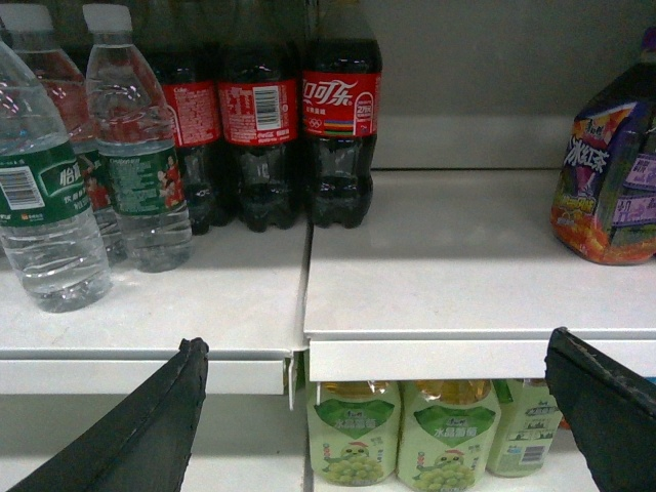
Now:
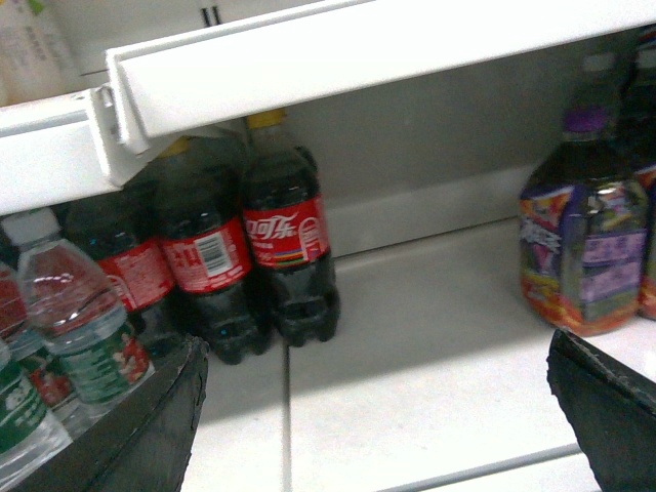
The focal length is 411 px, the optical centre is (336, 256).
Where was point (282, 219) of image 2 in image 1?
[342, 85]
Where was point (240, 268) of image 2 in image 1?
[287, 131]
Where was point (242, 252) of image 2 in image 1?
[292, 117]
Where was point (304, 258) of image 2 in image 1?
[353, 133]
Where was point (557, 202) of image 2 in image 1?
[615, 118]
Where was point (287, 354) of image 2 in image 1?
[311, 231]
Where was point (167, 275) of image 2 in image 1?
[216, 123]
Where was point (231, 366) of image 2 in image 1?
[254, 233]
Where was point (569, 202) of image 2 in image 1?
[628, 118]
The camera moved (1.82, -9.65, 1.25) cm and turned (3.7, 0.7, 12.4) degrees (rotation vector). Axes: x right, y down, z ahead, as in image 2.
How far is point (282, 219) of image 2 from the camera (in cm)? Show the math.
Same point in image 1: (342, 85)
Lens distortion: small
With the camera's turn undone = (342, 85) rotated by (-3.7, -0.7, -12.4) degrees = (304, 118)
Parallax in y = 118 − 219 = -101 px
Pixels from centre = 118 − 256 = -138 px
Depth = (focal length × move down − pixels from centre × move ahead) / parallax = (411 × (-9.65) − (-138) × 1.25) / (-101) = (-3966.15 − (-172.5)) / (-101) = -3793.65 / (-101) = 37.6 cm
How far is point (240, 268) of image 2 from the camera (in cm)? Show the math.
Same point in image 1: (287, 131)
Lens distortion: small
With the camera's turn undone = (287, 131) rotated by (-3.7, -0.7, -12.4) degrees = (260, 173)
Parallax in y = 173 − 268 = -95 px
Pixels from centre = 173 − 256 = -83 px
Depth = (focal length × move down − pixels from centre × move ahead) / parallax = (411 × (-9.65) − (-83) × 1.25) / (-95) = (-3966.15 − (-103.75)) / (-95) = -3862.4 / (-95) = 40.7 cm
